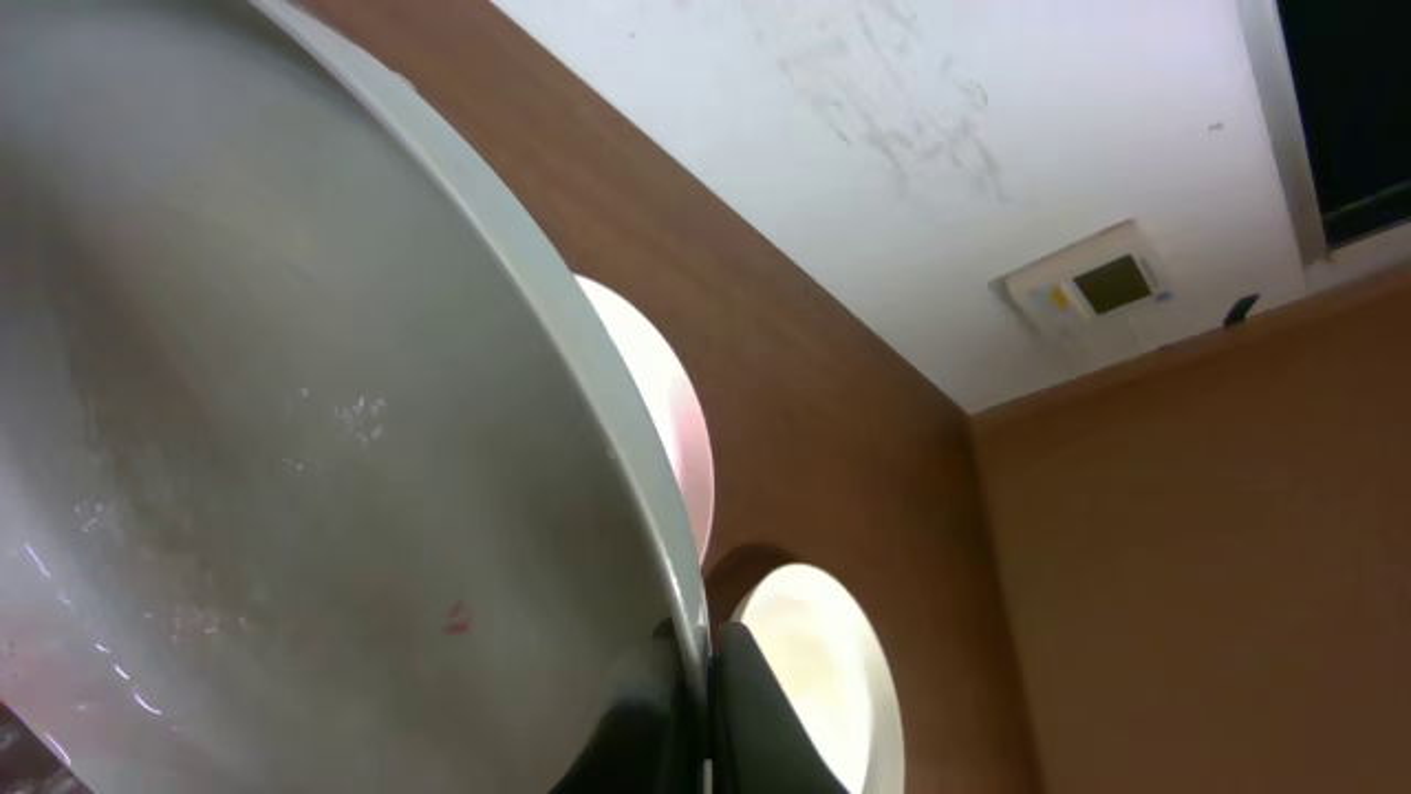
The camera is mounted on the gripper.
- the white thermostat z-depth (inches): 27.9
